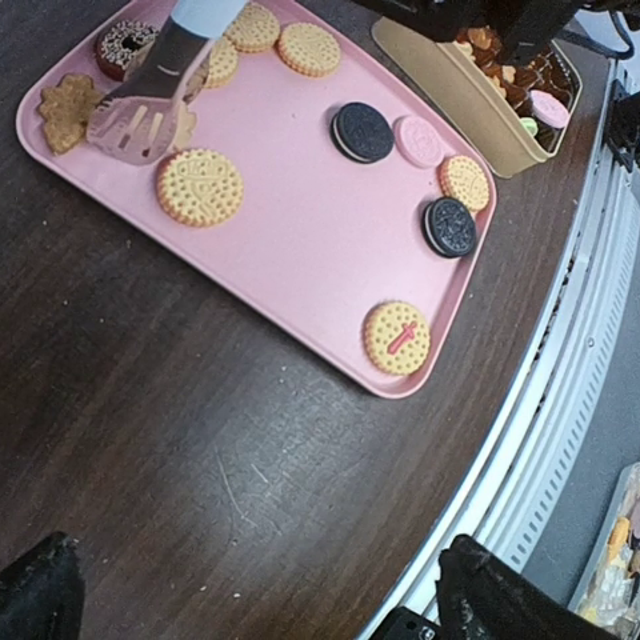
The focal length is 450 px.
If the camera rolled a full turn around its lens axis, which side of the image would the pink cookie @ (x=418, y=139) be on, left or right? right
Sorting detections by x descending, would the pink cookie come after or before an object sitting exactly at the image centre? before
